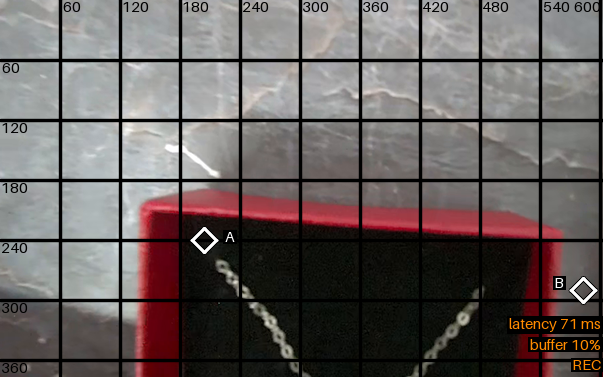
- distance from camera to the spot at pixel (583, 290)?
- 11.0 centimeters
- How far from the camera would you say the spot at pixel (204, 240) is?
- 11.4 centimeters
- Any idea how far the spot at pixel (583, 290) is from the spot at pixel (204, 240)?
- 9.7 centimeters
